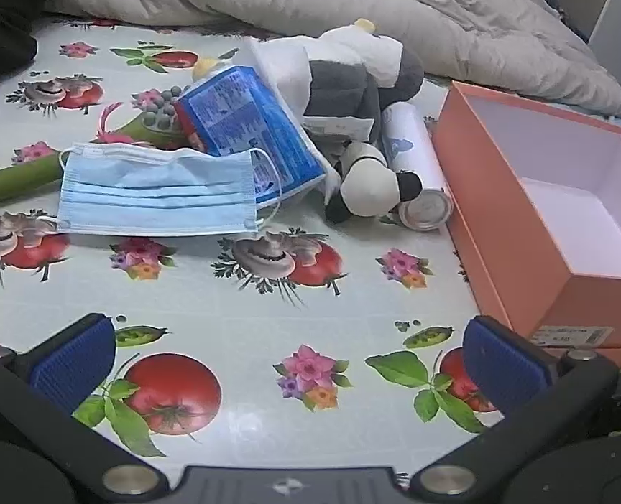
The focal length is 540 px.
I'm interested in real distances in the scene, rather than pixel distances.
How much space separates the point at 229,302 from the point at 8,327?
18.7cm

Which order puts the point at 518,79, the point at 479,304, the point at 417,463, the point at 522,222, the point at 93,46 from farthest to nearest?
1. the point at 518,79
2. the point at 93,46
3. the point at 479,304
4. the point at 522,222
5. the point at 417,463

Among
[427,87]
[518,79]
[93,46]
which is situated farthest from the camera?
[518,79]

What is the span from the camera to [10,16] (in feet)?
1.95

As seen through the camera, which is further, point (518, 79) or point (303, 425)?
point (518, 79)

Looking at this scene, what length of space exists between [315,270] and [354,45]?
33.6cm

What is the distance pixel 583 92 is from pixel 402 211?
0.71 m

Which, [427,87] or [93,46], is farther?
[427,87]

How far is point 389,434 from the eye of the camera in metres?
0.40

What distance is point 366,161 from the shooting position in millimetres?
558

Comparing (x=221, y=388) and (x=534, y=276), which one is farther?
(x=534, y=276)

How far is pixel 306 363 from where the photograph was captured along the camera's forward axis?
427 mm

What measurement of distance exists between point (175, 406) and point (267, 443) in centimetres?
7.0

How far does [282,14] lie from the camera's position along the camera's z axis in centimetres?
82.5

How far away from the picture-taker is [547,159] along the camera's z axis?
726mm

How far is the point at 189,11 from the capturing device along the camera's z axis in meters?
0.81

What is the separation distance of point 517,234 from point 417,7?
599 millimetres

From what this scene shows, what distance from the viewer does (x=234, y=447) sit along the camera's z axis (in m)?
0.36

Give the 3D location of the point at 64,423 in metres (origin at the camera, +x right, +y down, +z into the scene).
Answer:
(-0.036, 0.026, 0.070)

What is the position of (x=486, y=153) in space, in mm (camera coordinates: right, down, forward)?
(187, -102, 543)

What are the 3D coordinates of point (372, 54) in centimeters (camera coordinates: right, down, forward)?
(8.4, -25.8, 67.4)

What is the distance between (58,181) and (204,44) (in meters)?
0.40

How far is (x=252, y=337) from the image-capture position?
433mm
